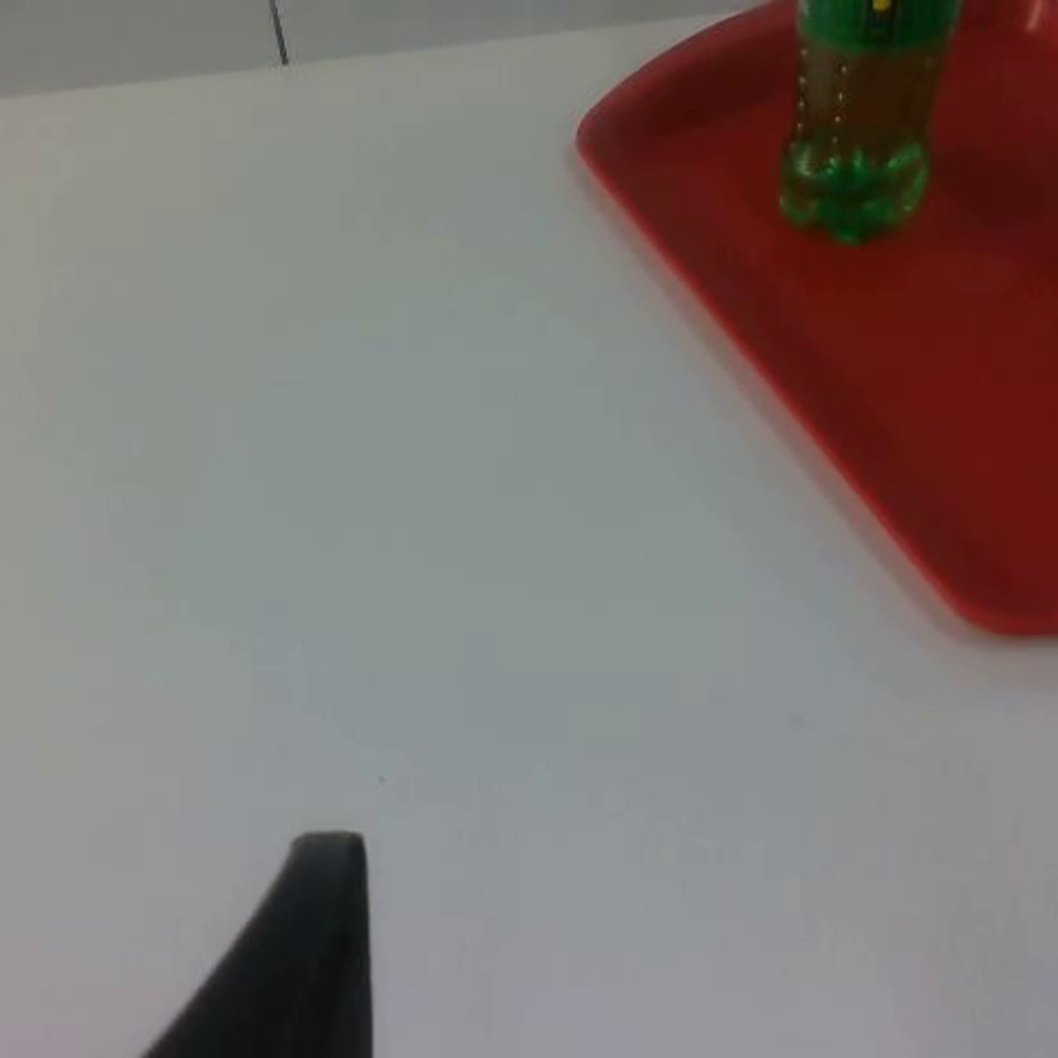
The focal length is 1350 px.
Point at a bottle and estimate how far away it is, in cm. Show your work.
Position in the image: (869, 54)
Endpoints: (797, 110), (928, 124)
Size in pixels = √((928 - 797)² + (124 - 110)²) = 132 px
Physical size ≈ 5.3 cm
Depth = focal length × physical size / size in pixels = 1350 × 5.3 / 132 = 54.2 cm
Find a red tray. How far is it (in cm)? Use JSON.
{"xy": [933, 351], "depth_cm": 54.7}
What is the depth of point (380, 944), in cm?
41.5
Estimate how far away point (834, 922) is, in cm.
40.2
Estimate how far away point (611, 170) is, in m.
0.63
